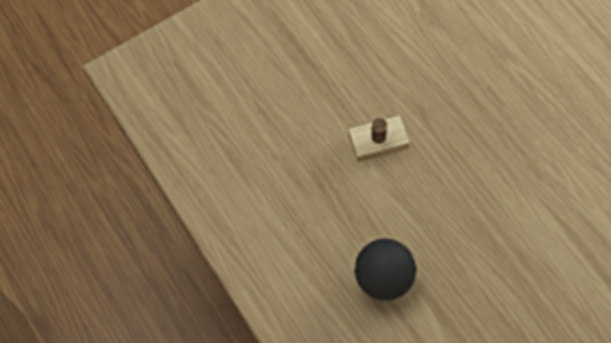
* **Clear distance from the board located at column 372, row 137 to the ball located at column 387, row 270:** 11.1 cm
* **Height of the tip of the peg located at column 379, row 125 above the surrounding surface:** 3.1 cm
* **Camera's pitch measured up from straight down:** 23°
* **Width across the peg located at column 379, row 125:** 1.8 cm
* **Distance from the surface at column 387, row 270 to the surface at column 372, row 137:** 17.5 cm
